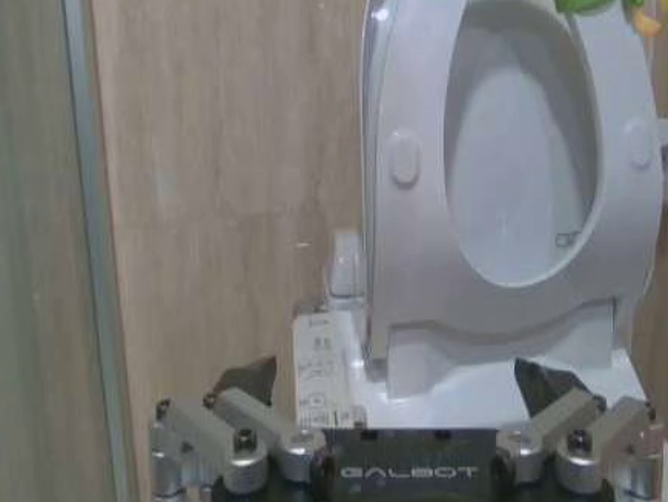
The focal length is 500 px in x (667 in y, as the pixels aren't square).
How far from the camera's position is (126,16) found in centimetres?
89.8

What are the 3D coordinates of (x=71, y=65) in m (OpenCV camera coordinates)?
(-0.448, -0.240, 0.880)

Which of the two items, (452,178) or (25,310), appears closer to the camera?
(452,178)

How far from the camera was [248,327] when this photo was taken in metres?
0.991

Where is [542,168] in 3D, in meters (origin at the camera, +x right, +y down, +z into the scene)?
(0.297, -0.089, 0.682)

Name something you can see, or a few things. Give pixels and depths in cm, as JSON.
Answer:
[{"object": "upright lid", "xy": [404, 25], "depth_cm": 56.4}]

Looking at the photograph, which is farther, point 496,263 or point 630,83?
point 496,263

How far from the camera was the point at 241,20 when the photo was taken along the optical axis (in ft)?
2.977

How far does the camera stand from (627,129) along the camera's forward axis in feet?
1.896

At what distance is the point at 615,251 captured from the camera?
1.995 feet

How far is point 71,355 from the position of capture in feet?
2.939

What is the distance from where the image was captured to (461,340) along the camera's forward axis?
0.675 m

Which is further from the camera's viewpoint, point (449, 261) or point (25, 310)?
point (25, 310)

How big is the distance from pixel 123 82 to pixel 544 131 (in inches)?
28.45

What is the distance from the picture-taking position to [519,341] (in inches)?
26.99

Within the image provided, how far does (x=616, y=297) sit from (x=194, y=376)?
74.8 centimetres

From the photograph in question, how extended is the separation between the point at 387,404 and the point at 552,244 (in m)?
0.292

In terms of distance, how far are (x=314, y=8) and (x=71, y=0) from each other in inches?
15.94
